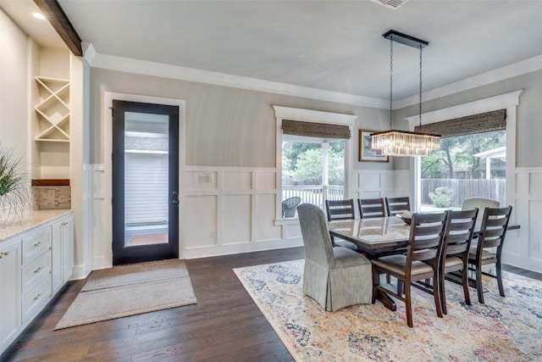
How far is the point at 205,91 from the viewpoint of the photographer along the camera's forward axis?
13.6ft

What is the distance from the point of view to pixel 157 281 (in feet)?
10.5

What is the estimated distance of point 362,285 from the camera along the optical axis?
2.62m

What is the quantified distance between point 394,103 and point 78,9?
5272 millimetres

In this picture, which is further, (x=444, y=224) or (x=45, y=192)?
(x=45, y=192)

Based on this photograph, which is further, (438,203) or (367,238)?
(438,203)

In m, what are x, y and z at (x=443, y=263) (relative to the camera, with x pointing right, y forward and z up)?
(1.59, 2.50, -0.76)

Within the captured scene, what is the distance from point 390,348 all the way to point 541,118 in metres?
3.68

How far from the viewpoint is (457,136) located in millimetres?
4523

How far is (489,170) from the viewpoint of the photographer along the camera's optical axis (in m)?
4.16

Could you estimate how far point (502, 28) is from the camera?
2.83 metres

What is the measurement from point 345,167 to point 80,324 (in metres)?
4.54

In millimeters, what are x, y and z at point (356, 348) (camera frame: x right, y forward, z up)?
(635, 2006, -1233)

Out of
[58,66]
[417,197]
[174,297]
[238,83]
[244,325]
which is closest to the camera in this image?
[244,325]

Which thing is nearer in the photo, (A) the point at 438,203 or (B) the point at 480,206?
(B) the point at 480,206

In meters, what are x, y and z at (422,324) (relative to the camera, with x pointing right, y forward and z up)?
(1.28, 2.31, -1.22)

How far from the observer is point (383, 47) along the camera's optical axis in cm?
326

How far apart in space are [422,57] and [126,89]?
3.96 metres

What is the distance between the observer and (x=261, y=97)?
4.50m

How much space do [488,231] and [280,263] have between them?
8.02ft

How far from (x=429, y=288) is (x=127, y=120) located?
4.22m

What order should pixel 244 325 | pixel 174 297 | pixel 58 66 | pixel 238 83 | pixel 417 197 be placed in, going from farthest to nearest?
pixel 417 197, pixel 238 83, pixel 58 66, pixel 174 297, pixel 244 325

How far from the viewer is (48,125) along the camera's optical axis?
3.36 meters
